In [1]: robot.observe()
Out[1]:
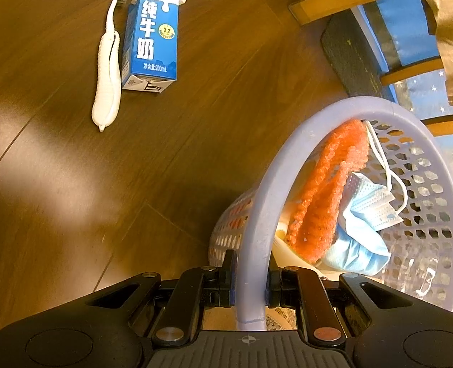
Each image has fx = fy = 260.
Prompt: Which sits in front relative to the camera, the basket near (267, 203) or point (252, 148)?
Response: the basket near (267, 203)

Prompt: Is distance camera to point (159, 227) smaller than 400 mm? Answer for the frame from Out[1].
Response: yes

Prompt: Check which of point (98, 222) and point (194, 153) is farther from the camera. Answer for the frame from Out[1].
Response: point (194, 153)

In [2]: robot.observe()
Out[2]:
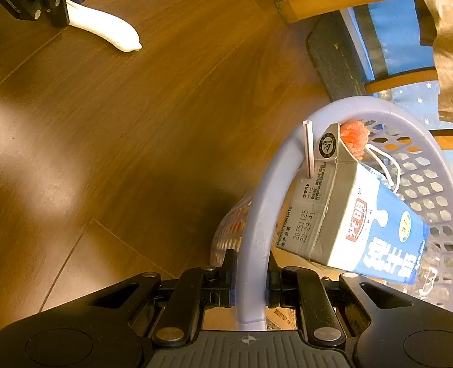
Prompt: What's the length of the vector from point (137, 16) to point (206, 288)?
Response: 268 mm

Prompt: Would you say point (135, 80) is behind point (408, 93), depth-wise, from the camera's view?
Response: no

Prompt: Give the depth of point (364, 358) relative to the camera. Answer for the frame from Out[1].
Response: 42 mm

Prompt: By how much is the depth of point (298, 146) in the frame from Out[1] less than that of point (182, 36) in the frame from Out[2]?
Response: 163 mm

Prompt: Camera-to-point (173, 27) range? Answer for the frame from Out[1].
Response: 227 mm

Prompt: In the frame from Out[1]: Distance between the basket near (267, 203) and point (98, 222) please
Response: 189 mm

